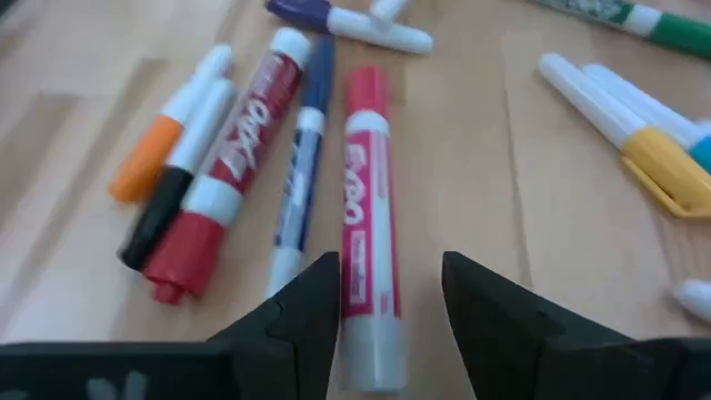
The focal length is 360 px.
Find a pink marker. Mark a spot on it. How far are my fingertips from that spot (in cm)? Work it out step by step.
Where the fingertips would meet: pixel (392, 263), depth: about 10.9 cm
Pink marker: pixel (367, 211), depth: about 11.2 cm
Ahead = object depth - fingertip depth = 11.2 - 10.9 = 0.3 cm
Right of the fingertips: about -0.8 cm
Down from the fingertips: about -1.5 cm
Distance = sqrt(ahead^2 + right^2 + down^2) = sqrt(0.3^2 + (-0.8)^2 + (-1.5)^2) = 1.7 cm
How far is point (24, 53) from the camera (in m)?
0.190
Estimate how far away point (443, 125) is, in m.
0.149
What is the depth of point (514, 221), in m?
0.126
